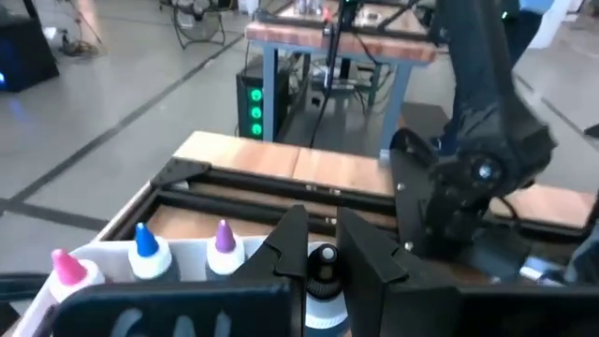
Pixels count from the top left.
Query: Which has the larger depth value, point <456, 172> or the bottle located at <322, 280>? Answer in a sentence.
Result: Ranking point <456, 172> and the bottle located at <322, 280> by depth, the farther comes out as point <456, 172>.
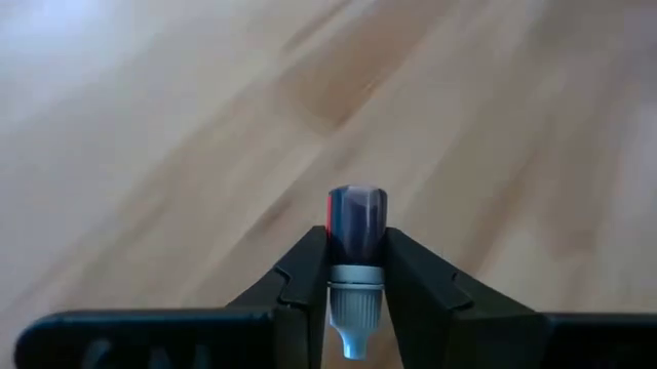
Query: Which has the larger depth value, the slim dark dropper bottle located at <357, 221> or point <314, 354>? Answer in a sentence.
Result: Ranking the slim dark dropper bottle located at <357, 221> and point <314, 354> by depth, the farther comes out as the slim dark dropper bottle located at <357, 221>.
